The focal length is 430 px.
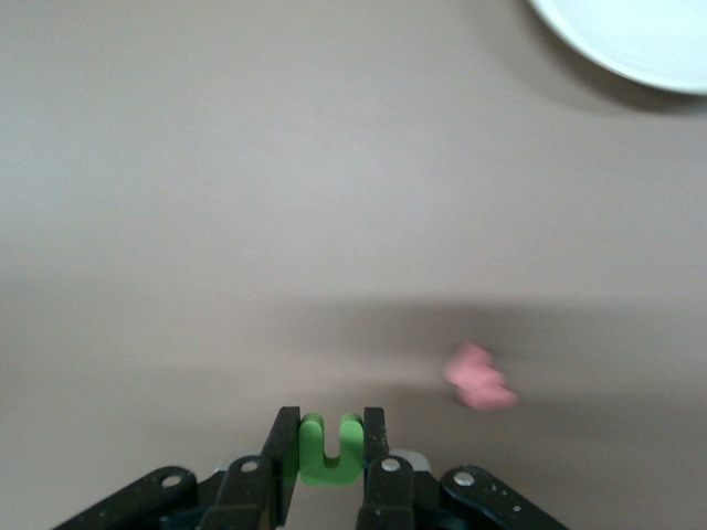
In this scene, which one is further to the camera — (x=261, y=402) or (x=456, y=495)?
(x=261, y=402)

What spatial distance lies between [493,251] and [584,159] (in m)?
0.069

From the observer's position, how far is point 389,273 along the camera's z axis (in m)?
0.247

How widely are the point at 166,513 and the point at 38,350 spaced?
237mm

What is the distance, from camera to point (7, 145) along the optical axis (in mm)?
266

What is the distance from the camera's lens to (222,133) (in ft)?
0.823

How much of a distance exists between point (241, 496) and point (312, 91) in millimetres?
211

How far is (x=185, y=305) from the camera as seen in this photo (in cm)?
26.2

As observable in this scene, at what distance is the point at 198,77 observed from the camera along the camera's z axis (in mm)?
250

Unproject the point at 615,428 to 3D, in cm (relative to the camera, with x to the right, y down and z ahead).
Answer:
(14.7, 9.0, 24.0)

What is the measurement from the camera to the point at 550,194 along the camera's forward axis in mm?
234

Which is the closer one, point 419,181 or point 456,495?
point 456,495

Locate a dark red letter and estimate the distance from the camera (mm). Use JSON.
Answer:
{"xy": [481, 378], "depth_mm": 239}

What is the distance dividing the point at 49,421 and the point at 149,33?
25.4cm

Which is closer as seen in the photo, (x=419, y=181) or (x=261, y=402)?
(x=419, y=181)

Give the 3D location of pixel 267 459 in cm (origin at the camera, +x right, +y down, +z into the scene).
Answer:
(-2.6, 5.5, 12.2)

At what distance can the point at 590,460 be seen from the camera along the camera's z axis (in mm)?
243

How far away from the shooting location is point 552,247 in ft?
0.774
